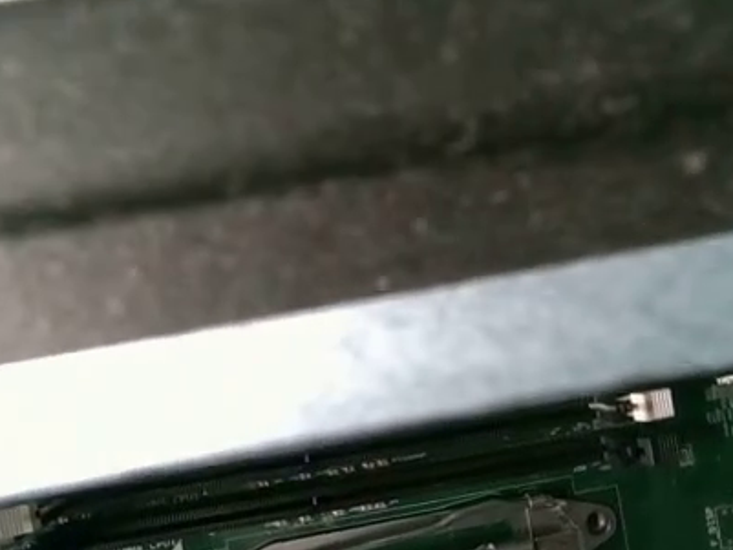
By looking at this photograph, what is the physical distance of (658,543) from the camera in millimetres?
175

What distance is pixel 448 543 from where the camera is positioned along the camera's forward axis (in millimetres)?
170

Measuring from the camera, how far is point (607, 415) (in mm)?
171

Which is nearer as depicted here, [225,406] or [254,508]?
[225,406]

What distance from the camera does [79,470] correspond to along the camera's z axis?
0.03 metres

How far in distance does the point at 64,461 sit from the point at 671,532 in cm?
18.1

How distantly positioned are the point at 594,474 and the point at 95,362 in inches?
6.66

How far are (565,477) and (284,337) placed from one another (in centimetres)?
16.3

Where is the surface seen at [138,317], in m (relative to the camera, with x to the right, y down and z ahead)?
(-0.009, 0.002, 0.028)

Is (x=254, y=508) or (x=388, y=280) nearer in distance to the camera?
(x=388, y=280)

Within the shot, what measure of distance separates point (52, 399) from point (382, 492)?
153 mm

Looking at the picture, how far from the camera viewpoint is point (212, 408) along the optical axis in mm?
28

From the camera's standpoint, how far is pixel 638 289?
0.094ft

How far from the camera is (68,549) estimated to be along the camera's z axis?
168 mm

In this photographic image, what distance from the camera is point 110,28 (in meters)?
0.03

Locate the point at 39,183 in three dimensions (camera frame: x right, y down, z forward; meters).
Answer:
(-0.012, -0.003, 0.027)

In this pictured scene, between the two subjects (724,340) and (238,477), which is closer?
(724,340)

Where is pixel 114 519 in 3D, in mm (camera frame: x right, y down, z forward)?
(-60, 59, 170)

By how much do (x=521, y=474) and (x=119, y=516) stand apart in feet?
0.32

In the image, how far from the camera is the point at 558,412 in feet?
0.57
